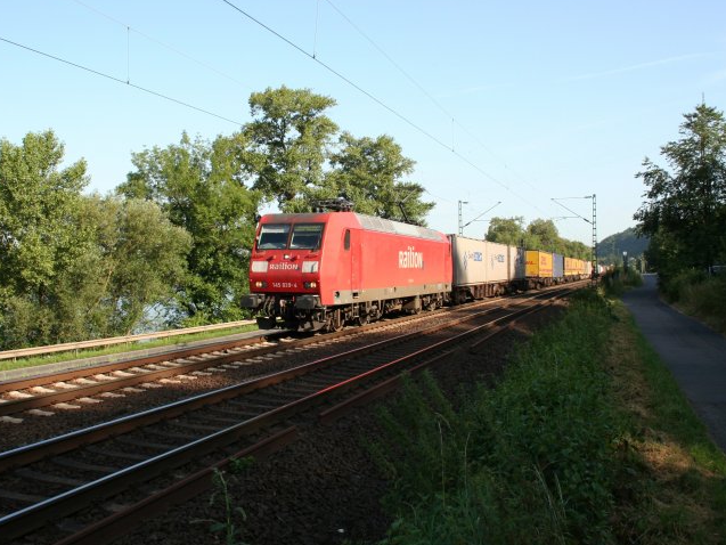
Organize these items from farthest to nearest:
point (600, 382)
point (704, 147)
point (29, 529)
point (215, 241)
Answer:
point (215, 241) > point (704, 147) > point (600, 382) > point (29, 529)

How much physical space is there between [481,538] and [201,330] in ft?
54.4

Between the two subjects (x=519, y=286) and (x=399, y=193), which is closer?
(x=519, y=286)

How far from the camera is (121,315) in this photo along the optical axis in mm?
37176

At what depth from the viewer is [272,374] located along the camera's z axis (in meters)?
10.4

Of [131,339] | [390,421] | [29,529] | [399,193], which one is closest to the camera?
[29,529]

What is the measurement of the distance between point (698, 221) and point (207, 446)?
32643mm

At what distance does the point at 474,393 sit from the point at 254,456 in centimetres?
462

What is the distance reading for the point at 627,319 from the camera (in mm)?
24302

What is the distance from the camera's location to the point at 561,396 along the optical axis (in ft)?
22.5

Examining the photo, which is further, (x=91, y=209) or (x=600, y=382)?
(x=91, y=209)

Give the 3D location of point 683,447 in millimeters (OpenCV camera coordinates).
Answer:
(3500, 1915, 7065)

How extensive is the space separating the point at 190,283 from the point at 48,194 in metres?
10.1

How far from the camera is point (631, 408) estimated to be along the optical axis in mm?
8935

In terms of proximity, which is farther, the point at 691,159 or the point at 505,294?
the point at 505,294

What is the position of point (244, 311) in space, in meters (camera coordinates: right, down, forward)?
(-7.40, 2.45, 38.76)

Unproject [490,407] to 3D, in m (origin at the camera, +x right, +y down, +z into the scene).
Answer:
(1.47, 1.57, 7.36)

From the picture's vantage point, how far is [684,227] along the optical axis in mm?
33493

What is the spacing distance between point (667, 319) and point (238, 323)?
16.3m

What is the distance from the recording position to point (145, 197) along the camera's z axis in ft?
141

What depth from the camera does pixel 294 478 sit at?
6.08 metres

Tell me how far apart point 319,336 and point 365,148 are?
134ft

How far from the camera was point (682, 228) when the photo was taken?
33.6 m
